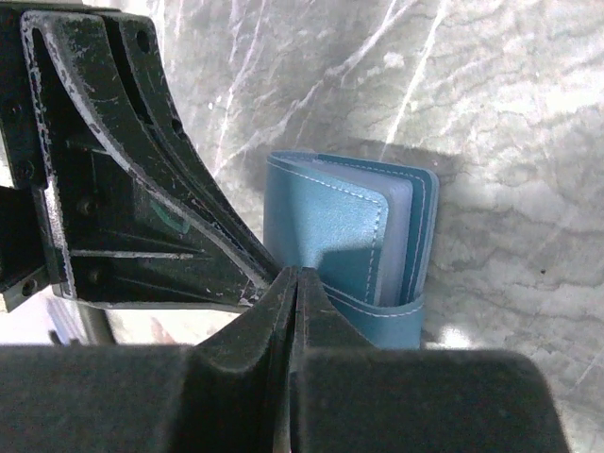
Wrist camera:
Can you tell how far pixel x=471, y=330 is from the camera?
Approximately 5.2 in.
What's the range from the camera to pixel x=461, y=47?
Estimated at 4.9 in.
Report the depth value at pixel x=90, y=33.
The depth is 4.9 in.
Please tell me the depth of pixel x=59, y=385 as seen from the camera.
That's 1.3 in.
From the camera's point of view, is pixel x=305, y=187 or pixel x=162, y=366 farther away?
That's pixel x=305, y=187.
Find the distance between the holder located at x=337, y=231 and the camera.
5.5 in from the camera.
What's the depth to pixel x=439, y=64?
It's 5.1 in away.
